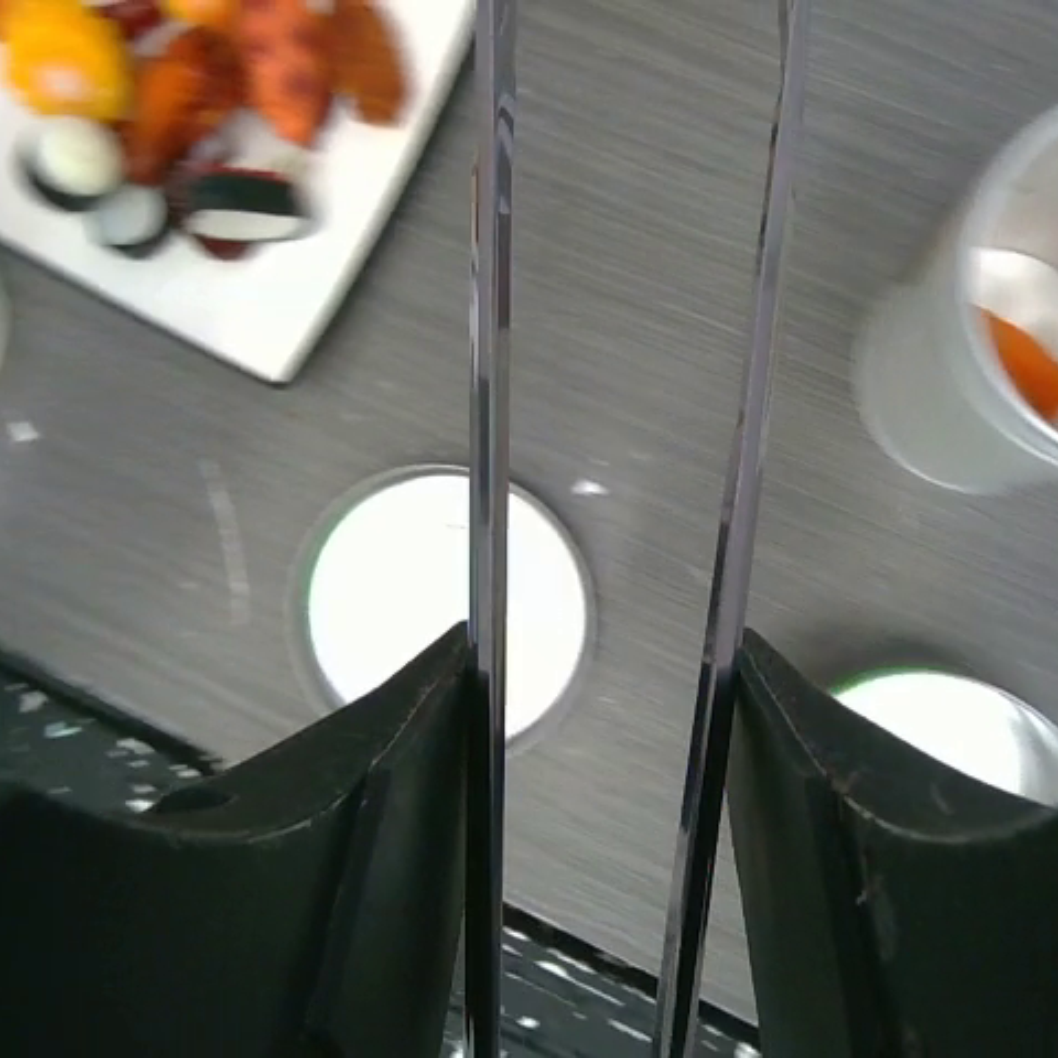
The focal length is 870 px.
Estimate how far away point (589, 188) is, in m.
0.39
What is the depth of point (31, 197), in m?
0.40
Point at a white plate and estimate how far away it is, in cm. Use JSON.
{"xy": [258, 314], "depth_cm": 38.8}
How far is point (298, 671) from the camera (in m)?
0.41
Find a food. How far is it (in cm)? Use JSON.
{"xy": [71, 164], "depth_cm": 35.2}
